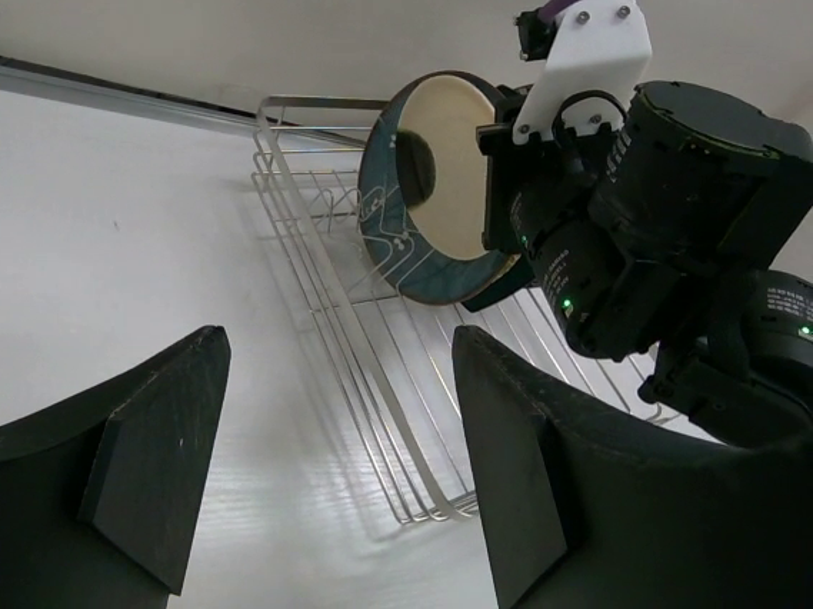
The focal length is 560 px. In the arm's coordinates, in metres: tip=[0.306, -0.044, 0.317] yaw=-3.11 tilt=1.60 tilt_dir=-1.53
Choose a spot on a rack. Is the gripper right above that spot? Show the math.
Rack: at (386, 343)
Spot straight below the gripper: (176, 578)
Error right in the image ≈ 0.158 m
Error up in the image ≈ 0.218 m
Image right, in the arm's axes = (cos(yaw), sin(yaw)) = (cos(-3.11), sin(-3.11)) = (-1.000, -0.032)
Image up, in the arm's axes = (-sin(yaw), cos(yaw)) = (0.032, -1.000)
Move = error right × image right + error up × image up = 0.158 × (-1.000, -0.032) + 0.218 × (0.032, -1.000) = (-0.151, -0.223) m
Target = tip + move = (0.306, -0.044) + (-0.151, -0.223) = (0.155, -0.267) m
Length of the move = √((-0.151)² + (-0.223)²) = 0.269 m
Lined up (within 0.02 m)? 0.269 ≥ 0.02, so no
